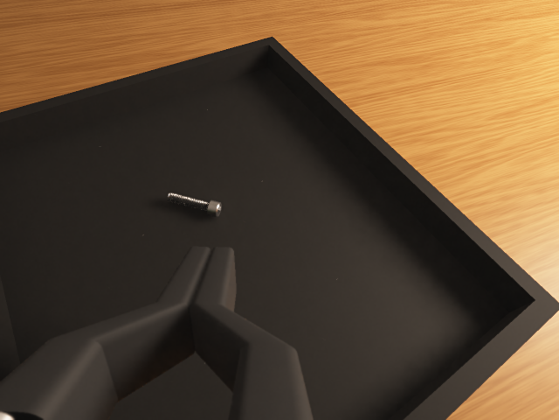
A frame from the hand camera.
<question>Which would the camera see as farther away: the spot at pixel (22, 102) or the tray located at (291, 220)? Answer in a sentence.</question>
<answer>The spot at pixel (22, 102) lies farther out.</answer>
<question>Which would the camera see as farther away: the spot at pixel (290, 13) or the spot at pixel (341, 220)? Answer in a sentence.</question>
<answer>The spot at pixel (290, 13) lies farther out.</answer>
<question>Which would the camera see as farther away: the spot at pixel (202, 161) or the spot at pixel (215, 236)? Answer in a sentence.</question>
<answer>The spot at pixel (202, 161) lies farther out.</answer>
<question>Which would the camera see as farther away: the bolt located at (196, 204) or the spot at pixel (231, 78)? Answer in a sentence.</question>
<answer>The spot at pixel (231, 78) lies farther out.</answer>
